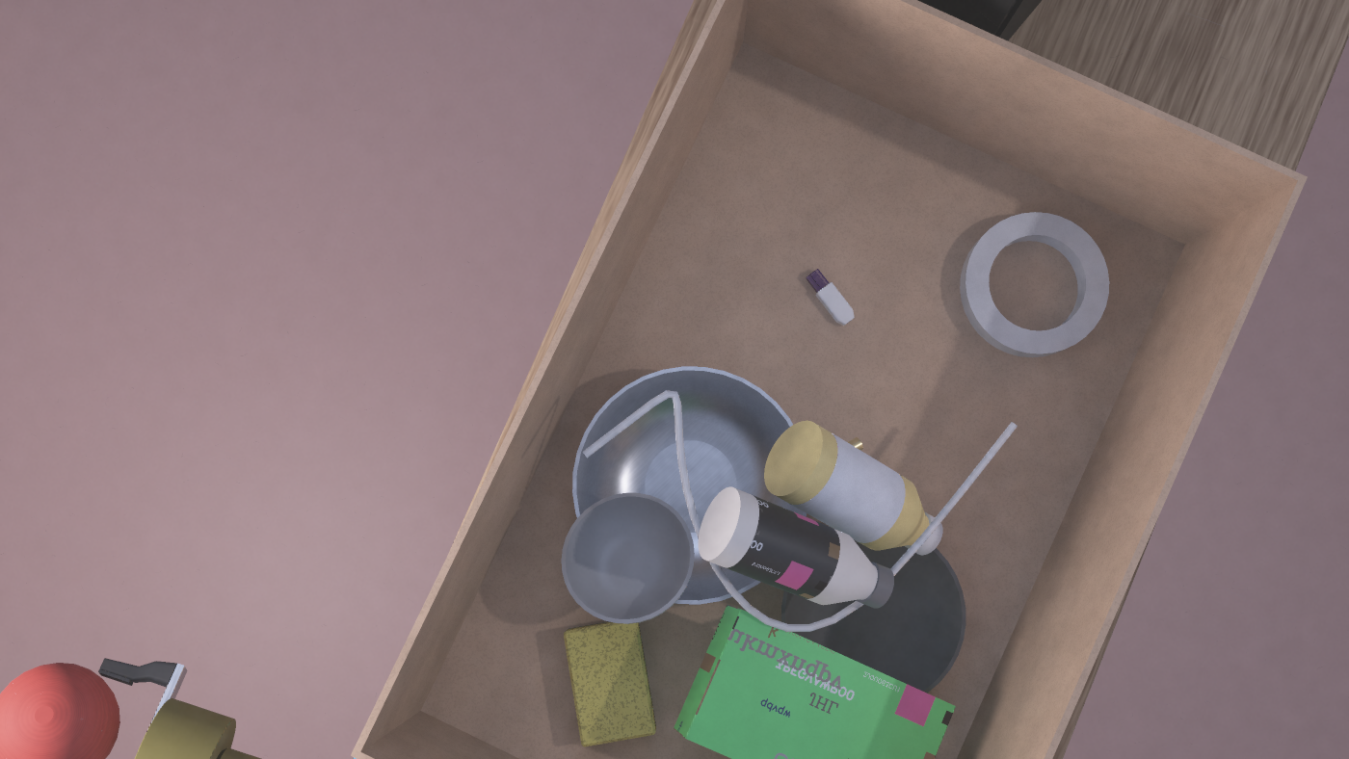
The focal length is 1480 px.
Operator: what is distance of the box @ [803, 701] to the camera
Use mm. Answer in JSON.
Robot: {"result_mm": 1051}
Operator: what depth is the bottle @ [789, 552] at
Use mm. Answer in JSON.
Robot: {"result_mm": 988}
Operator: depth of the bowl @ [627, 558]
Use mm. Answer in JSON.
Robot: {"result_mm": 1105}
